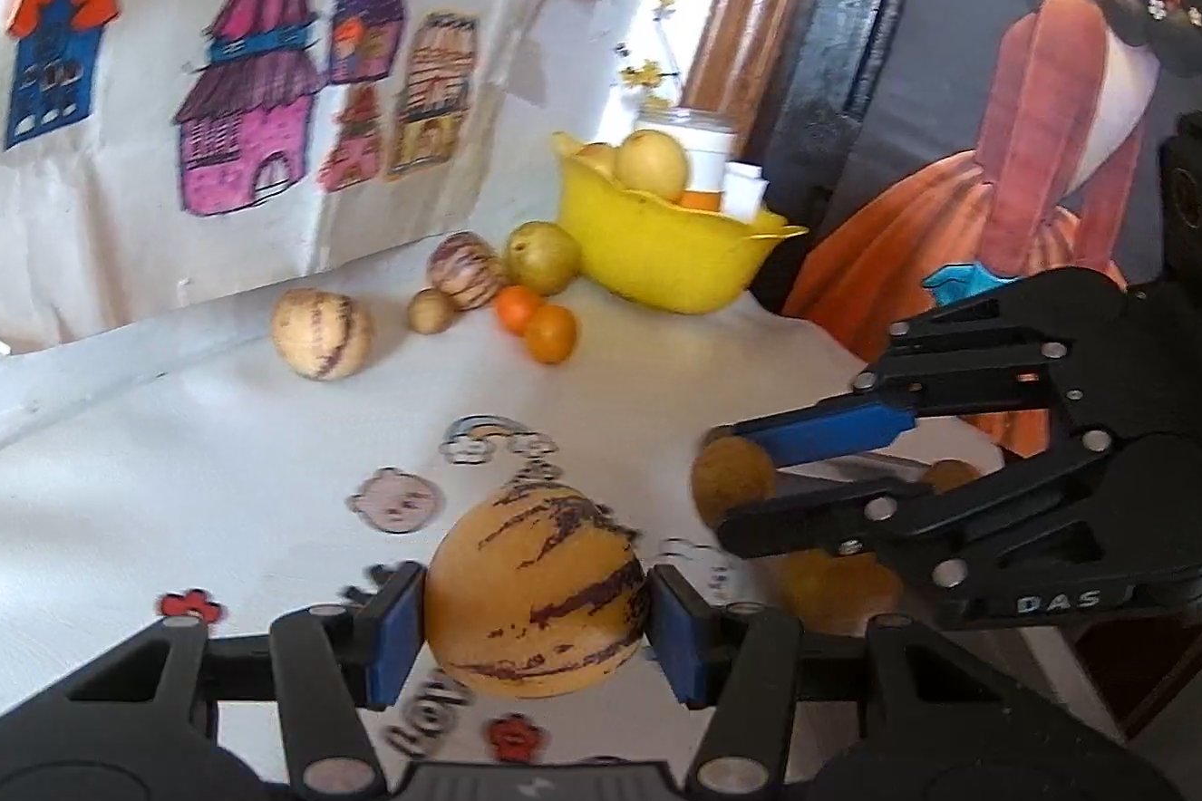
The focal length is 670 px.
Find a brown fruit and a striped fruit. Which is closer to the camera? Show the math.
Brown fruit: pixel (466, 270), depth: about 40.9 cm
Striped fruit: pixel (537, 584), depth: about 13.2 cm
Depths: 13.2 < 40.9
Answer: striped fruit
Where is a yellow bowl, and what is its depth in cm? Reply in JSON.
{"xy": [657, 254], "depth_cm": 48.1}
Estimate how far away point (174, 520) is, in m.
0.214
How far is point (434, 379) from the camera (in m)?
0.351
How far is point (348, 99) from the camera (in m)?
0.294
